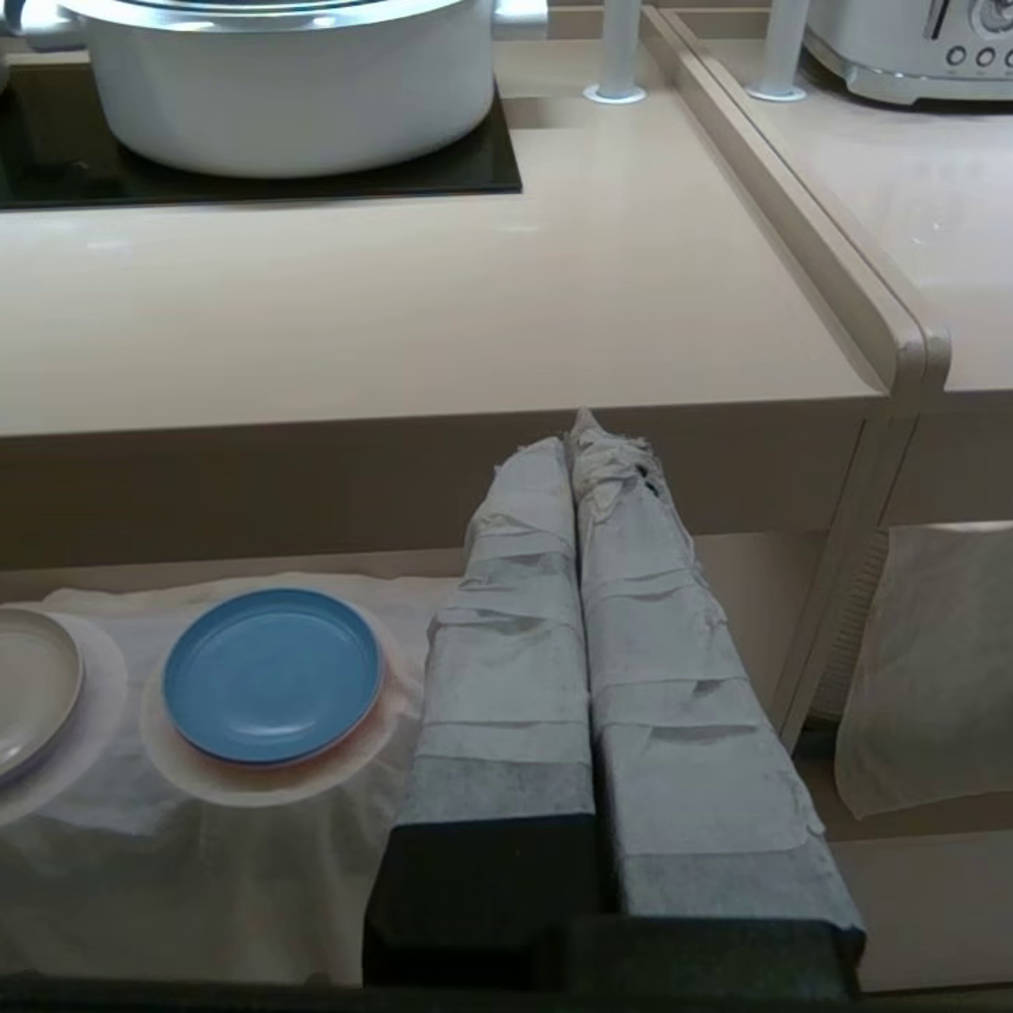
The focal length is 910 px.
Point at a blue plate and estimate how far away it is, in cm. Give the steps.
Position in the image: (270, 680)
Edge pixels: (165, 676), (379, 676)
Size in pixels = 379 − 165 = 214 px
Physical size ≈ 19.2 cm
Distance = focal length × physical size / size in pixels = 910 × 19.2 / 214 = 81.6 cm
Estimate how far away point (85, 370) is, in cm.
48.1
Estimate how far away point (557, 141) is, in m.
0.734
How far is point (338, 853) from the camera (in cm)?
76.2
